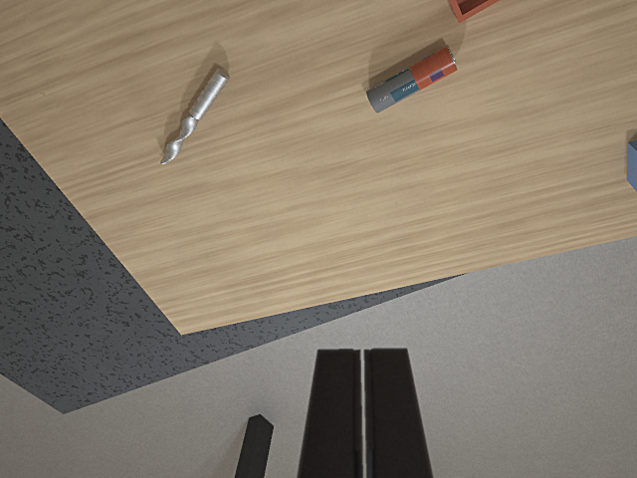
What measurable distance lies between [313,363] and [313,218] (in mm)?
1180

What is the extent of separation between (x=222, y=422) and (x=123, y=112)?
1.636 meters

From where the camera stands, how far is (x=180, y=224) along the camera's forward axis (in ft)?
1.479

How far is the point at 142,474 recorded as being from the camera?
2.116 m

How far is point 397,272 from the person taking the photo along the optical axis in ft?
1.508

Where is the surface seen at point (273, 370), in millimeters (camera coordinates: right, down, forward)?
(-148, 442, 1572)

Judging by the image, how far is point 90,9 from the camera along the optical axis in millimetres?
340

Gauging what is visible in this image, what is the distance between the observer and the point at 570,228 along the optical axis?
1.335 feet

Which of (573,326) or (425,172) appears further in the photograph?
(573,326)

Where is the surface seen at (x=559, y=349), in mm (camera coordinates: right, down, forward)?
(741, 337, 1375)

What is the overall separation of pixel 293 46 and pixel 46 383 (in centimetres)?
56.0

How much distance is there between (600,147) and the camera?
0.358 m

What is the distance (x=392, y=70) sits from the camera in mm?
341

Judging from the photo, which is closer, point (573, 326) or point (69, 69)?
point (69, 69)

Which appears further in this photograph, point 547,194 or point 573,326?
point 573,326

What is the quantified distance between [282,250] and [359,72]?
18.8 cm

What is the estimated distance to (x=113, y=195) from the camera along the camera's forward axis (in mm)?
438
